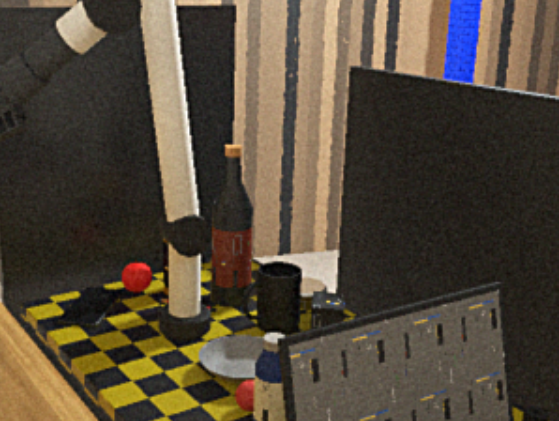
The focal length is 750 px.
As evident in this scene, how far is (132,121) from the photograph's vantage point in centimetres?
151.9

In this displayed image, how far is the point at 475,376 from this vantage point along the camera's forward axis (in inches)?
39.22

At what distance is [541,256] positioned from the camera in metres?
1.416

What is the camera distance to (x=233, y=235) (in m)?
1.377

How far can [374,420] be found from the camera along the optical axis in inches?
35.68

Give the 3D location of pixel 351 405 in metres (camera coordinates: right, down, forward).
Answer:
(0.082, 0.223, 0.888)

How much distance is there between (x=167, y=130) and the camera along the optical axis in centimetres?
118.2

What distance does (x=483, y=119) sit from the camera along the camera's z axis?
4.822 ft

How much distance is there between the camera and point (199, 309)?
131.2 centimetres

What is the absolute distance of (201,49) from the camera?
1573 mm
